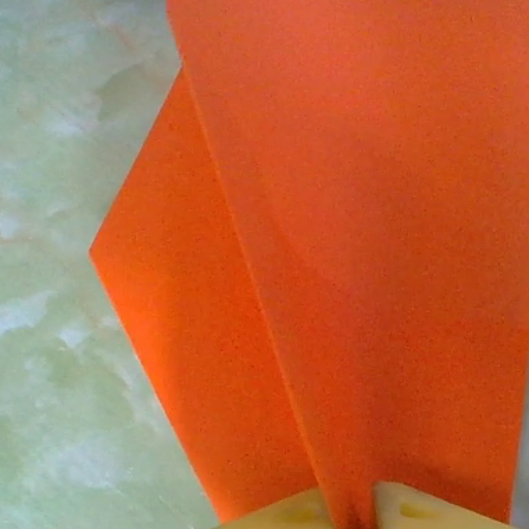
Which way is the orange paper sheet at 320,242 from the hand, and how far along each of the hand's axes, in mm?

left: 8, up: 33, forward: 45

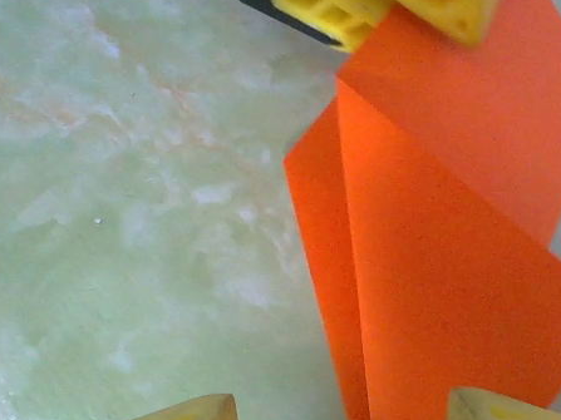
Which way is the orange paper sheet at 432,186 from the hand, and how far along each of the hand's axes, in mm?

right: 25, up: 26, forward: 55

